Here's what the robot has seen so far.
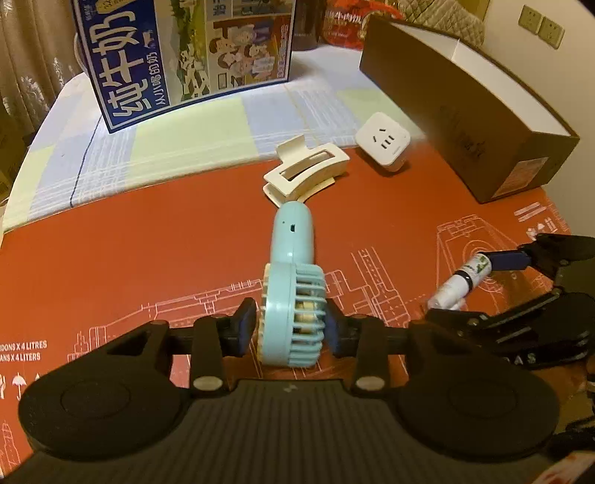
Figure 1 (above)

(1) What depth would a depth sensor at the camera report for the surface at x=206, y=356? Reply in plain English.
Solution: Approximately 0.074 meters.
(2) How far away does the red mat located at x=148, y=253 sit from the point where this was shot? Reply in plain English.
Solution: Its depth is about 0.215 meters.
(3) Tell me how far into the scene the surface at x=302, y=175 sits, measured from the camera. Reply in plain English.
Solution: About 0.238 meters from the camera.
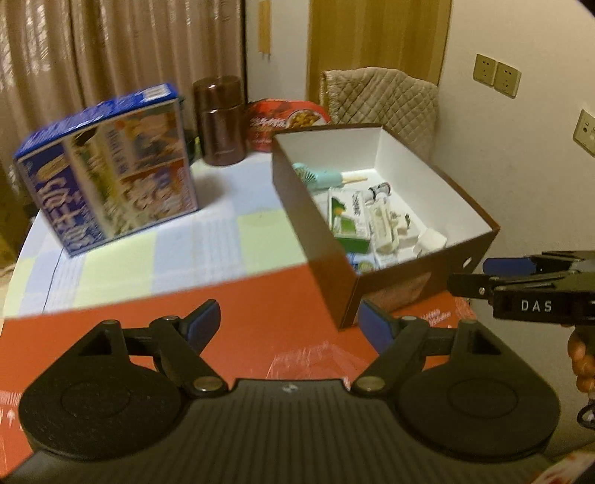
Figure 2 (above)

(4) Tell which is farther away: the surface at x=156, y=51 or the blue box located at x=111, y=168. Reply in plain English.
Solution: The more distant is the surface at x=156, y=51.
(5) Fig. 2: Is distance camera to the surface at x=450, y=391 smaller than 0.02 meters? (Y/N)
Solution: N.
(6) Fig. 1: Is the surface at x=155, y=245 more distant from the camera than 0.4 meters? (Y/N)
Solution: N.
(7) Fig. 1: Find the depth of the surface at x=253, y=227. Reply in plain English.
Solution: It's 0.236 meters away.
